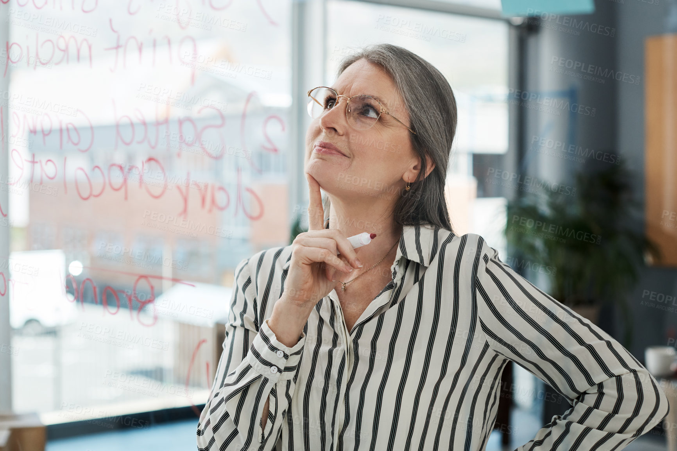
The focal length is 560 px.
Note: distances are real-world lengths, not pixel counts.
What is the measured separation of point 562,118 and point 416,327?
2355 millimetres

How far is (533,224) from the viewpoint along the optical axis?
288cm

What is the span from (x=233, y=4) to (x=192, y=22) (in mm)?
321

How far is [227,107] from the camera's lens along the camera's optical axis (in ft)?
6.66

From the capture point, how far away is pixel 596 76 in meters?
2.68

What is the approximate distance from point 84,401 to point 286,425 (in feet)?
3.52

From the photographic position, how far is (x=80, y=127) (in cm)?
158

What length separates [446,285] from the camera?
1.00 meters

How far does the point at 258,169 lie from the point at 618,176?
1683 millimetres

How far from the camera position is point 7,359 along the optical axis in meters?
1.59

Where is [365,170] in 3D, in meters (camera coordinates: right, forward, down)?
(0.05, 1.01, -0.10)

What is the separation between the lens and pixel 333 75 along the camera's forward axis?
8.38 ft

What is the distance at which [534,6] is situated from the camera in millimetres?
1304

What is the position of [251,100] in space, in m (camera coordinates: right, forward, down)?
(-0.39, 2.50, -0.56)

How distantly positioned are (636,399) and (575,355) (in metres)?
0.12

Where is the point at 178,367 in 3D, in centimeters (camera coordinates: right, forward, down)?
(-54, 188, 47)

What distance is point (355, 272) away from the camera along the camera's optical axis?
1.10 m

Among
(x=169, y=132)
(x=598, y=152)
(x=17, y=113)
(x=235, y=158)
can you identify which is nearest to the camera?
(x=17, y=113)

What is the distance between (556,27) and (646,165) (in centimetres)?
87

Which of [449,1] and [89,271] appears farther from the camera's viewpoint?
[449,1]

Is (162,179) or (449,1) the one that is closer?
(162,179)

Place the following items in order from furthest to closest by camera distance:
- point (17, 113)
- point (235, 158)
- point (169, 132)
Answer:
1. point (235, 158)
2. point (169, 132)
3. point (17, 113)

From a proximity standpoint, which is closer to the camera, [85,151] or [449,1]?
[85,151]
